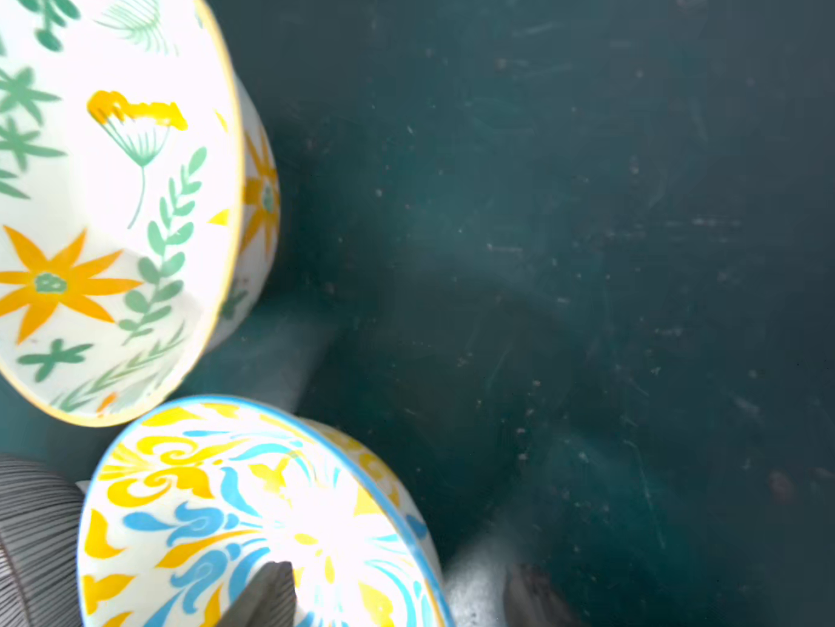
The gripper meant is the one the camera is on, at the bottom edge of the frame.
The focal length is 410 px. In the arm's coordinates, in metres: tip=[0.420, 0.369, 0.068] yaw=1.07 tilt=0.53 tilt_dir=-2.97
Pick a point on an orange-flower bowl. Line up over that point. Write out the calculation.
Orange-flower bowl: pixel (77, 207)
Going straight down, the gripper lands at: (436, 502)
Error right in the image: about -0.127 m
Error up in the image: about 0.099 m
Image right, in the arm's axes = (cos(yaw), sin(yaw)) = (cos(1.07), sin(1.07)) = (0.480, 0.877)
Image up, in the arm's axes = (-sin(yaw), cos(yaw)) = (-0.877, 0.480)
Move = error right * image right + error up * image up = -0.127 * (0.480, 0.877) + 0.099 * (-0.877, 0.480) = (-0.148, -0.064) m
New position = tip + move = (0.420, 0.369) + (-0.148, -0.064) = (0.272, 0.305) m
Length of the move = sqrt((-0.148)^2 + (-0.064)^2) = 0.161 m
Lined up already (within 0.02 m)? 0.161 >= 0.02, so no
